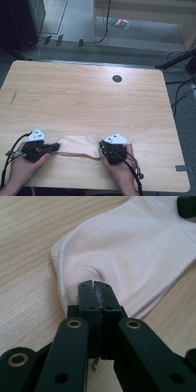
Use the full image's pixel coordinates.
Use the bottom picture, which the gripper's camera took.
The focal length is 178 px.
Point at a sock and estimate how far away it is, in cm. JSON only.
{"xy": [130, 248], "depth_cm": 14.0}
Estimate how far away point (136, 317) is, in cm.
10.7
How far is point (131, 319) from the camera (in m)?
0.074
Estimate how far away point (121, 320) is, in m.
0.074
